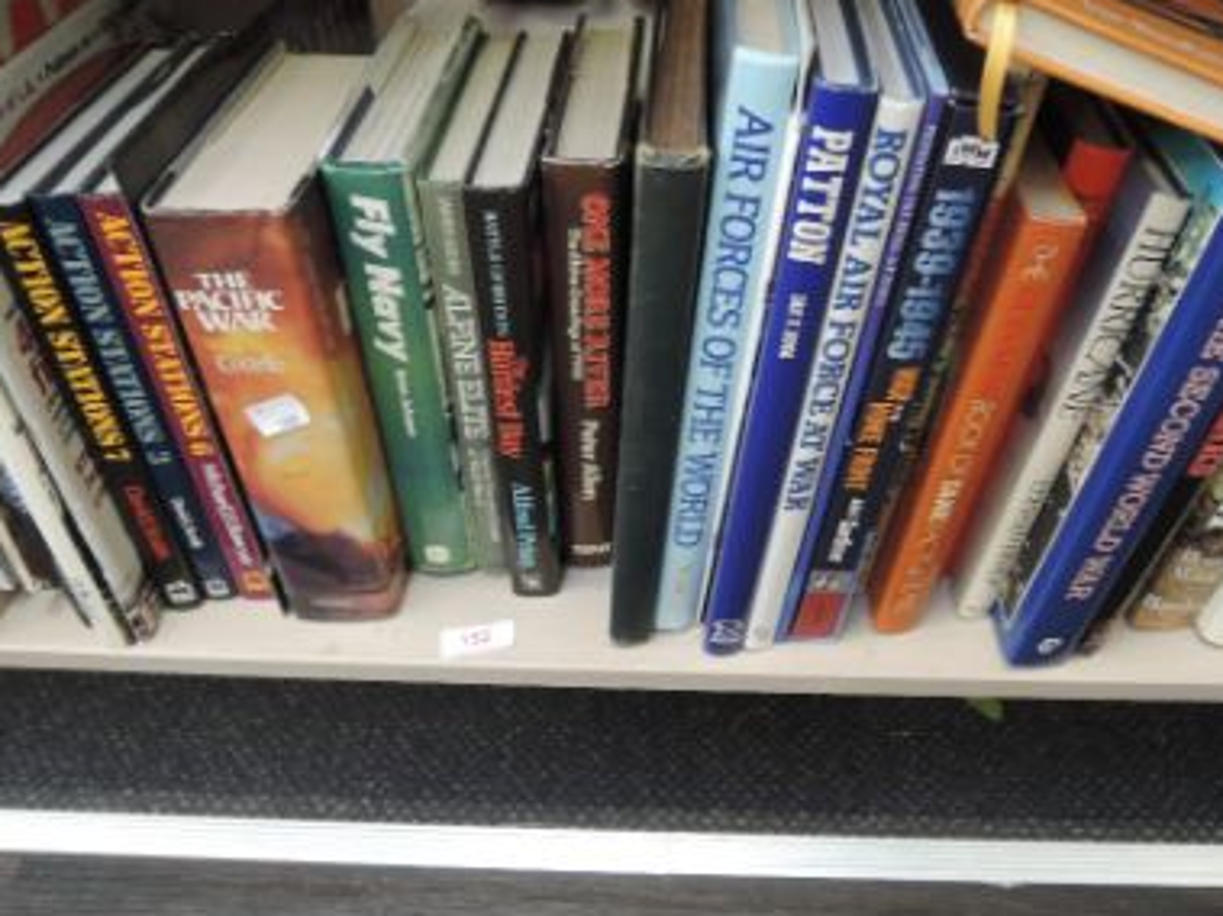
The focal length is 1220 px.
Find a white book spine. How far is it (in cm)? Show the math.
Pixel: (837, 356)
Endpoints: (753, 646), (908, 98)
Size in pixels = √((908 − 753)² + (646 − 98)²) = 569 px
Physical size ≈ 27.0 cm
Depth = focal length × physical size ÷ size in pixels = 1220 × 27.0 ÷ 569 = 57.9 cm
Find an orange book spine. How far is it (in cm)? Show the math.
Pixel: (976, 414)
Endpoints: (885, 630), (1056, 220)
Size in pixels = √((1056 − 885)² + (630 − 220)²) = 444 px
Physical size ≈ 23.5 cm
Depth = focal length × physical size ÷ size in pixels = 1220 × 23.5 ÷ 444 = 64.6 cm
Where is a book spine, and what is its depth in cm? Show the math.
Pixel: (727, 320)
Endpoints: (676, 630), (766, 62)
Size in pixels = √((766 − 676)² + (630 − 62)²) = 575 px
Physical size ≈ 27.7 cm
Depth = focal length × physical size ÷ size in pixels = 1220 × 27.7 ÷ 575 = 58.8 cm
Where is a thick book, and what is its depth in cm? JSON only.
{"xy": [795, 272], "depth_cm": 56.6}
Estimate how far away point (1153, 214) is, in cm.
55.9
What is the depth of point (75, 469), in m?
0.651
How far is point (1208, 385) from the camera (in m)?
0.603
